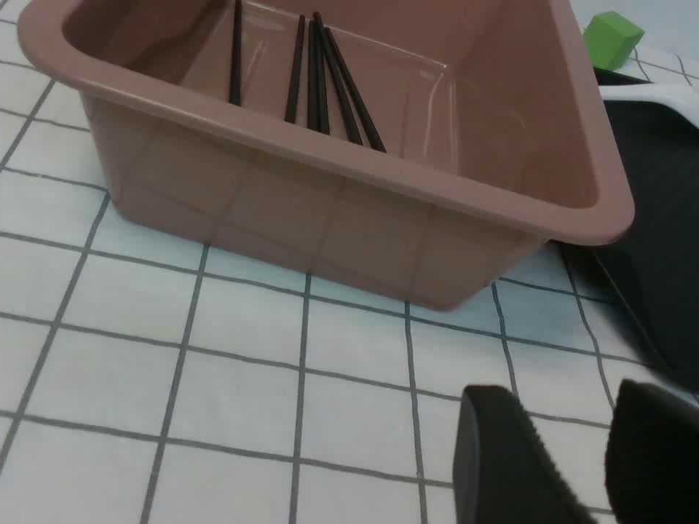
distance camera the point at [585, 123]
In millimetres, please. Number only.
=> 273
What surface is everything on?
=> A white surface with a dark grid pattern
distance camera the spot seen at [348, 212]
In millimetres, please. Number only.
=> 245
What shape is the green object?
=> Block-shaped, like a cube
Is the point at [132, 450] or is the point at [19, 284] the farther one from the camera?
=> point at [19, 284]
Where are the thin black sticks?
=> The thin black sticks are in the brownish-pink bin.
